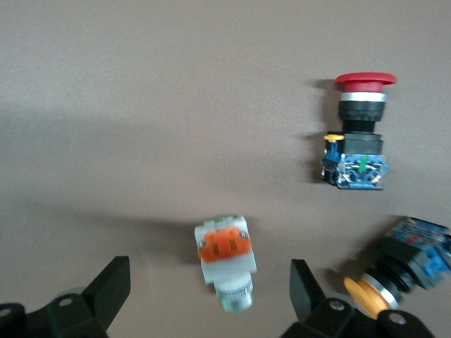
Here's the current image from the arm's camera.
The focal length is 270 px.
After rotating the picture half a turn, is the whitish-silver button located at 226,260 on the right or left of the red-capped button located at 357,133? Answer: right
If a level laser beam moves upward across the image from its bottom, which of the whitish-silver button located at 226,260 or the red-capped button located at 357,133 does it cross first? Answer: the whitish-silver button
Approaching the whitish-silver button located at 226,260 to sweep it apart from the red-capped button located at 357,133: come at it from the right or left, in camera terms? Answer: right
